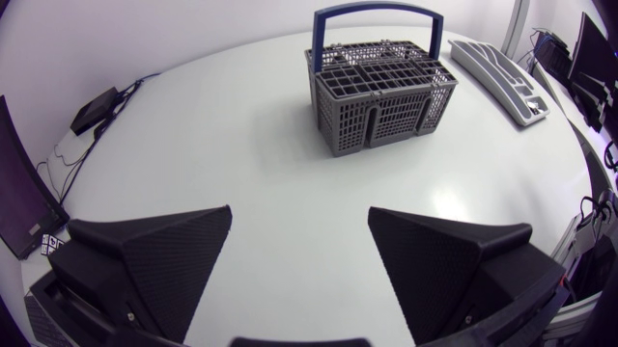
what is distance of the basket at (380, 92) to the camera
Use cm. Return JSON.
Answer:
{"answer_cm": 24.8}
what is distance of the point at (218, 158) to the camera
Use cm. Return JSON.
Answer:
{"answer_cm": 36.8}
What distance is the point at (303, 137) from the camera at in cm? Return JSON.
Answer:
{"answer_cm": 37.6}
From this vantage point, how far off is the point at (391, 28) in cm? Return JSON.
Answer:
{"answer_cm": 66.4}
